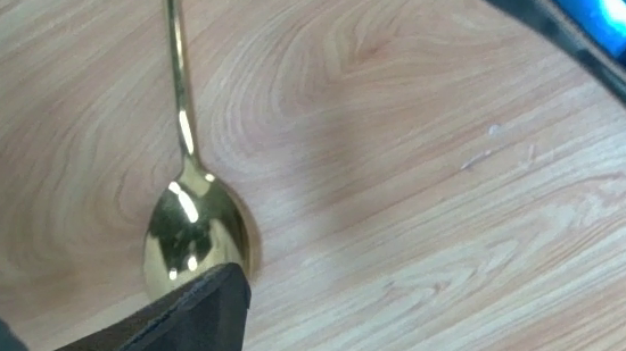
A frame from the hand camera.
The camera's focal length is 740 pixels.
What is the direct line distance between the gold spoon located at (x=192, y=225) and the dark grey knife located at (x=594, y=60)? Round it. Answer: 0.16m.
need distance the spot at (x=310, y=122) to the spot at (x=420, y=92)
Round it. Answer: 0.04m.
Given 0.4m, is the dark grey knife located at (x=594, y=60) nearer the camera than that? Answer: Yes.
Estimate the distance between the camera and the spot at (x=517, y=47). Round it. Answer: 0.27m.
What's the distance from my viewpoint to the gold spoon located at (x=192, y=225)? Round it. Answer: 0.28m.
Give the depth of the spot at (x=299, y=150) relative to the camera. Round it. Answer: 0.28m.
